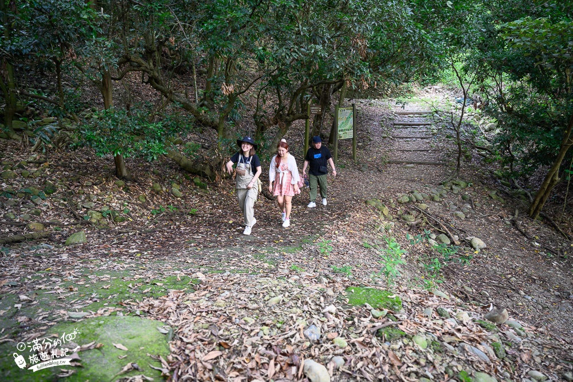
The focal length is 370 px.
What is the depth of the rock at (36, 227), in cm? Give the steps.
Endpoints: (27, 227), (44, 227)
True span ≈ 26.6 cm
Apparent span = 44 − 27 = 17 px
Depth = focal length × true span ÷ apparent span = 370 × 26.6 ÷ 17 = 578.9 cm
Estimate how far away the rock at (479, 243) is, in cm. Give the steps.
Endpoints: (470, 244), (485, 244)
True span ≈ 33.7 cm
Apparent span = 485 − 470 = 15 px
Depth = focal length × true span ÷ apparent span = 370 × 33.7 ÷ 15 = 831.3 cm
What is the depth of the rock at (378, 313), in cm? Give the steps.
Endpoints: (370, 312), (387, 312)
True span ≈ 17.9 cm
Apparent span = 387 − 370 = 17 px
Depth = focal length × true span ÷ apparent span = 370 × 17.9 ÷ 17 = 389.6 cm
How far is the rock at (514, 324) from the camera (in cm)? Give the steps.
Endpoints: (505, 321), (522, 327)
True span ≈ 23.2 cm
Apparent span = √((522 − 505)² + (327 − 321)²) = 18 px
Depth = focal length × true span ÷ apparent span = 370 × 23.2 ÷ 18 = 476.9 cm
